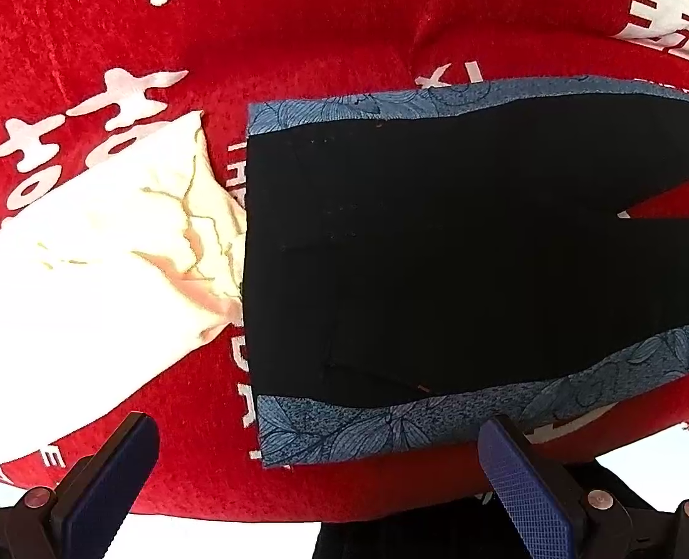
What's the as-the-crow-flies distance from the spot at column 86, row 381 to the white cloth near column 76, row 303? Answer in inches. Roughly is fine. Approximately 3 inches
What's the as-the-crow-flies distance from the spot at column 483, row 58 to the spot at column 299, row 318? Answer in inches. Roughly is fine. Approximately 15 inches
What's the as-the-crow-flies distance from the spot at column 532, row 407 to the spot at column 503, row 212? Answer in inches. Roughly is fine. Approximately 6 inches
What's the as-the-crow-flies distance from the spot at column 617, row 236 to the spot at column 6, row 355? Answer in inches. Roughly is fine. Approximately 26 inches
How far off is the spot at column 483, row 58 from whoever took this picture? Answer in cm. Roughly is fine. Approximately 40 centimetres
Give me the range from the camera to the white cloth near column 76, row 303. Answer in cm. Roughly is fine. Approximately 32 centimetres
